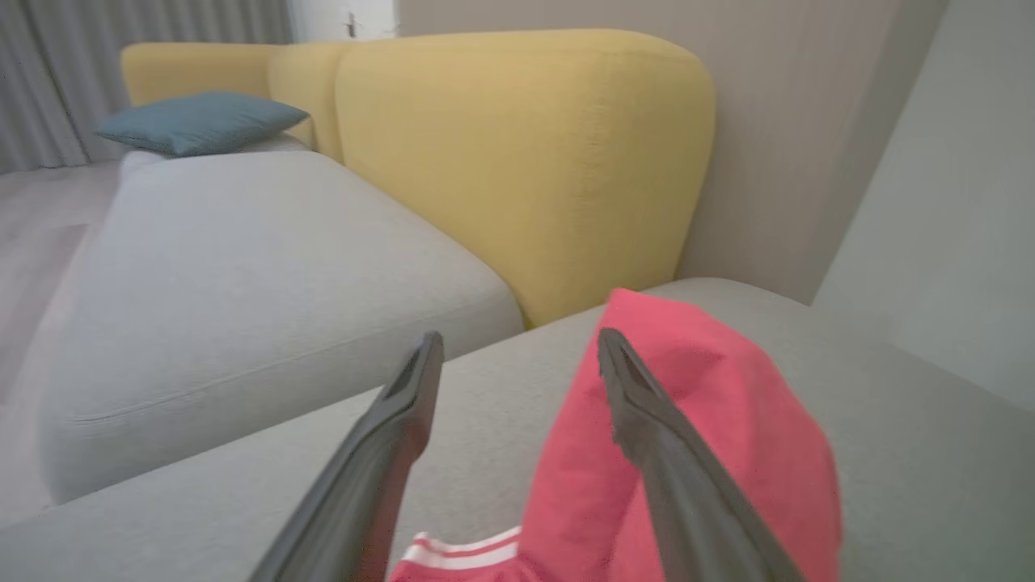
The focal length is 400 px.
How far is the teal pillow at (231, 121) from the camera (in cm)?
122.8
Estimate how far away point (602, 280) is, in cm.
61.5
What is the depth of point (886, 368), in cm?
41.5
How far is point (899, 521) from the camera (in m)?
0.254
